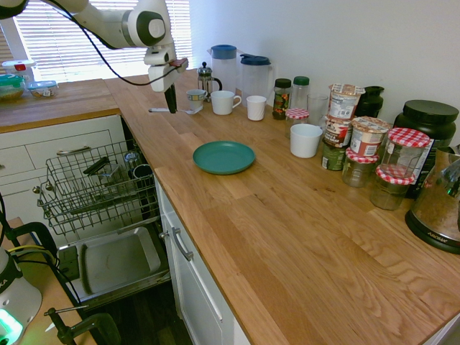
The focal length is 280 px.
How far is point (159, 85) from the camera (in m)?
0.83
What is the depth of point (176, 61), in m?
0.95
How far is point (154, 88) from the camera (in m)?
0.83
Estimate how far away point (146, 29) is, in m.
0.72
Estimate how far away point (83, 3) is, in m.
0.56
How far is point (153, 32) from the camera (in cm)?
73.9
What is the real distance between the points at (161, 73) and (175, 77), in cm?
13.2
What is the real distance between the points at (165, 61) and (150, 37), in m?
0.09
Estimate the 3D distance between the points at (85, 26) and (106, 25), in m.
0.06
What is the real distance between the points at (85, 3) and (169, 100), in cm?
40.1
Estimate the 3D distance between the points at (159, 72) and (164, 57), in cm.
4.3
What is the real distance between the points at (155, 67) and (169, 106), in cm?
16.3
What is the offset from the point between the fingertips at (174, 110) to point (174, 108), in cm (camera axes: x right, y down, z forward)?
0.3, -0.1, -1.6
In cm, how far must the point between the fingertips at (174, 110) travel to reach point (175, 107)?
1.9
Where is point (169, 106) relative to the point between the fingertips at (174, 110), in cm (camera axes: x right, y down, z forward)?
-1.0, -1.0, -2.2
